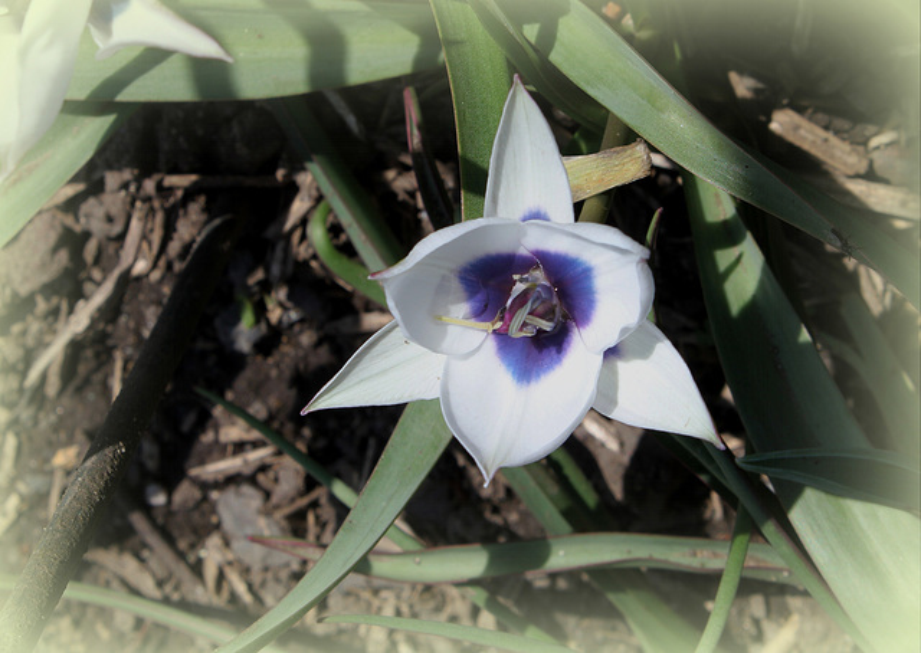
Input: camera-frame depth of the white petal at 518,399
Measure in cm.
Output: Roughly 13.5 cm
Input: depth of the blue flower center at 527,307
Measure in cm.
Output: Roughly 13.3 cm
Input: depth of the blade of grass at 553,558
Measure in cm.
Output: Roughly 18.2 cm
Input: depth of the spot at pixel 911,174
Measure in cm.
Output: Roughly 20.6 cm
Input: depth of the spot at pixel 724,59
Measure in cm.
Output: Roughly 20.9 cm
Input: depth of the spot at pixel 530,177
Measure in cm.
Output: Roughly 12.7 cm
